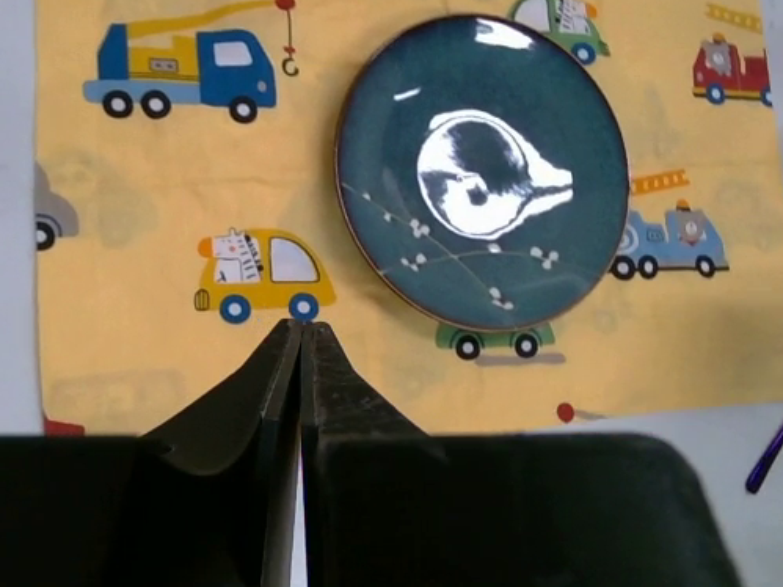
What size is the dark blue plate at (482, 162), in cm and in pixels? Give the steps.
True span ~ 21.1 cm
Opposite edges: (482, 16), (482, 330)
Span in the image = 330 - 16 = 314 px
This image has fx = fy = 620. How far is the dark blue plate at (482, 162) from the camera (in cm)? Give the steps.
Distance from the camera = focal length * true span / span in the image = 620 * 21.1 / 314 = 41.7 cm
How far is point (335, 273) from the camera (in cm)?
39.3
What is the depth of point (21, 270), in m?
0.35
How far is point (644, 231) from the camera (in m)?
0.46
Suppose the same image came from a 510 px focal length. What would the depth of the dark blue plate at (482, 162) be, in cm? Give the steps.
Distance from the camera = focal length * true span / span in the image = 510 * 21.1 / 314 = 34.3 cm
